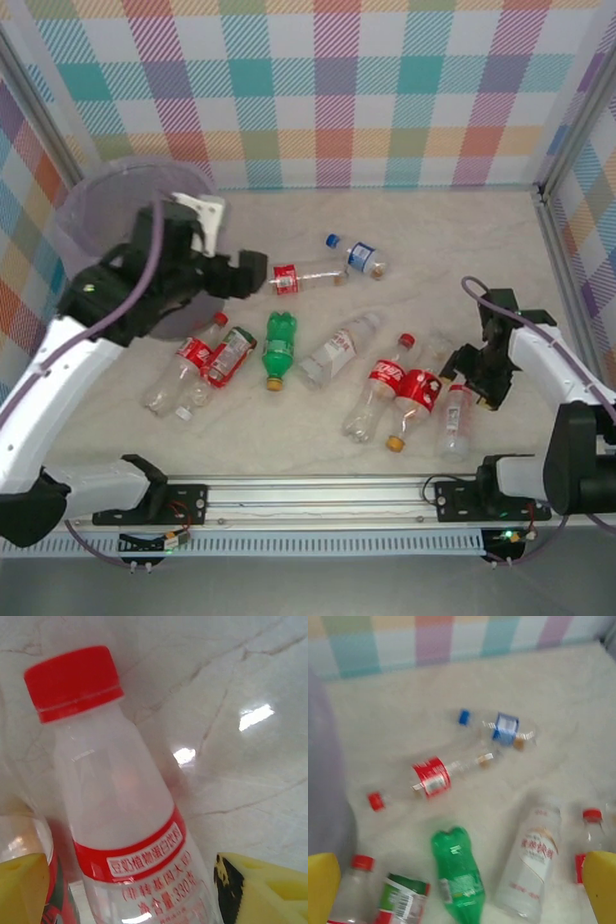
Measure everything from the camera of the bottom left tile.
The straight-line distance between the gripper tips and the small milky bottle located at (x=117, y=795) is 1.2 in.
